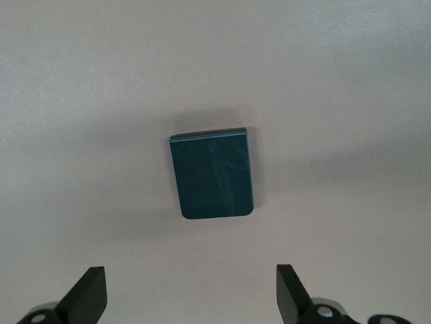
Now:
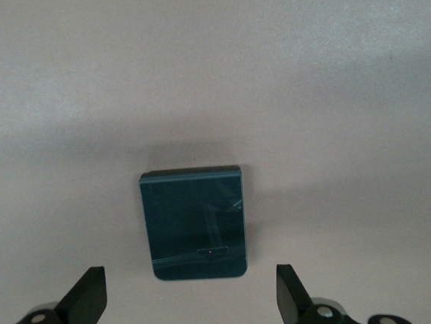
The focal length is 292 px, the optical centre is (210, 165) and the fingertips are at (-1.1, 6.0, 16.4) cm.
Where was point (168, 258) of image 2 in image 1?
[192, 202]
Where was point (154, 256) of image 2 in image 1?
[181, 200]
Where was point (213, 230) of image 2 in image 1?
[225, 178]
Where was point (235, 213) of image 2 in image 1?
[242, 165]
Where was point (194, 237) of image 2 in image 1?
[211, 184]
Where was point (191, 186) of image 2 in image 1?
[208, 144]
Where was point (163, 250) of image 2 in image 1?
[188, 195]
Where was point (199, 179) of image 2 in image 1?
[213, 138]
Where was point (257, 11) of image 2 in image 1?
[257, 5]
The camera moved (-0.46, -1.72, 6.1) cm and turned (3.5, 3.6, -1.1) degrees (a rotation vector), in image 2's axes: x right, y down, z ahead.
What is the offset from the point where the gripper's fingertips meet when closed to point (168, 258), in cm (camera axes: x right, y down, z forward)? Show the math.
In image 1: (192, 202)
Lens distortion: small
With the camera's turn undone = (192, 202) rotated by (-3.5, -3.6, 1.1) degrees = (172, 220)
Disparity in y = 220 - 258 = -38 px
Pixels from centre = 220 - 165 = 55 px
Depth = (focal length * move down - pixels from centre * move ahead) / disparity = (292 * (-1.72) - 55 * 6.1) / (-38) = (-502.24 - 335.5) / (-38) = -837.74 / (-38) = 22.0 cm
Right of the camera = (x - centre x) * depth / focal length = (168 - 210) * 22.0 / 292 = -3.2 cm
Down from the camera = (y - centre y) * depth / focal length = (258 - 165) * 22.0 / 292 = 7.0 cm
Offset = (right, down, depth) - fingertips = (-3.2, 7.0, 22.0) - (-1.1, 6.0, 16.4) = (-2.1, 1.0, 5.6) cm
Between the fingers? no
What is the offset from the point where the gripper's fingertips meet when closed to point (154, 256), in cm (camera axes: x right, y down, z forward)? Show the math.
In image 1: (181, 200)
Lens distortion: small
With the camera's turn undone = (181, 200) rotated by (-3.5, -3.6, 1.1) degrees = (161, 218)
Disparity in y = 218 - 256 = -38 px
Pixels from centre = 218 - 165 = 53 px
Depth = (focal length * move down - pixels from centre * move ahead) / disparity = (292 * (-1.72) - 53 * 6.1) / (-38) = (-502.24 - 323.3) / (-38) = -825.54 / (-38) = 21.7 cm
Right of the camera = (x - centre x) * depth / focal length = (154 - 210) * 21.7 / 292 = -4.2 cm
Down from the camera = (y - centre y) * depth / focal length = (256 - 165) * 21.7 / 292 = 6.8 cm
Offset = (right, down, depth) - fingertips = (-4.2, 6.8, 21.7) - (-1.1, 6.0, 16.4) = (-3.1, 0.8, 5.3) cm
Between the fingers? no
